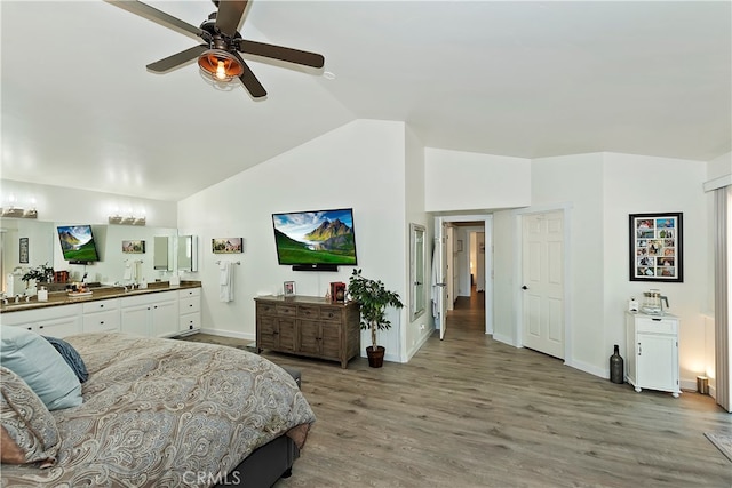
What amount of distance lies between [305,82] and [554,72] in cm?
229

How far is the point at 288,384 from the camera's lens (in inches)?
79.4

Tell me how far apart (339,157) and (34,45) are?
3.06m

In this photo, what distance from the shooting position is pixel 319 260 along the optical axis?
4703 mm

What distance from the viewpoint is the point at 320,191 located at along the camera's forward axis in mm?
4766

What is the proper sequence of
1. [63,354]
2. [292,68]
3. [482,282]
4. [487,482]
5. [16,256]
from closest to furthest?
[63,354]
[487,482]
[292,68]
[16,256]
[482,282]

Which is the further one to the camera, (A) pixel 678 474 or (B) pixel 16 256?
(B) pixel 16 256

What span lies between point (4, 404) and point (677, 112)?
14.5ft

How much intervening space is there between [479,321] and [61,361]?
21.0ft

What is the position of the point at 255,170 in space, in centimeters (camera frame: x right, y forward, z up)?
(-180, 524, 119)

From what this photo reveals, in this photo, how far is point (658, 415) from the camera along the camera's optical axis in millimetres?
2906

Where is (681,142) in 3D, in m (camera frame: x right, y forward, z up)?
(3.07, 3.13, 0.99)

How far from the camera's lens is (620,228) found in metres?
3.79

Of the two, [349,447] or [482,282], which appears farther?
[482,282]

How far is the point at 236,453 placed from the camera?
1.60 meters

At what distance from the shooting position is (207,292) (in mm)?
5719

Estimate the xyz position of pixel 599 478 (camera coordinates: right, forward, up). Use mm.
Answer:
(1552, 2131, -1555)

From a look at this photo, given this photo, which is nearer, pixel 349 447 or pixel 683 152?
pixel 349 447

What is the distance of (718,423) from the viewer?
276cm

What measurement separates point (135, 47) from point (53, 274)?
360cm

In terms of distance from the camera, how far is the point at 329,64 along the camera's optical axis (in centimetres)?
296

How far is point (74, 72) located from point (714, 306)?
20.3 ft

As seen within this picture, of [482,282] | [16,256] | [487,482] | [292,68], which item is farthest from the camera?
[482,282]
